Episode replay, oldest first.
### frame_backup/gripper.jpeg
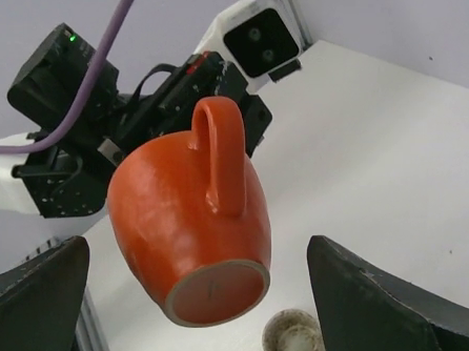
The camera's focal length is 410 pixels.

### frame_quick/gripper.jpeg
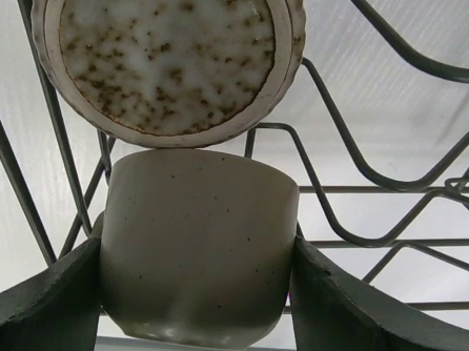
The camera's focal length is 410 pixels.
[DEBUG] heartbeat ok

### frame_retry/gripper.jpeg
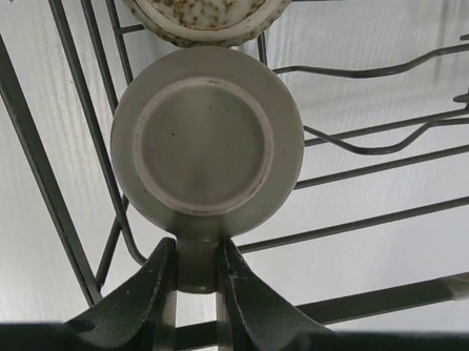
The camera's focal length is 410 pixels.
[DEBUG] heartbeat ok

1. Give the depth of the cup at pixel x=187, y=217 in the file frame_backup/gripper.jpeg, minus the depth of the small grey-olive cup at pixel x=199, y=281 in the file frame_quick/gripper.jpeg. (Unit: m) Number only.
0.025
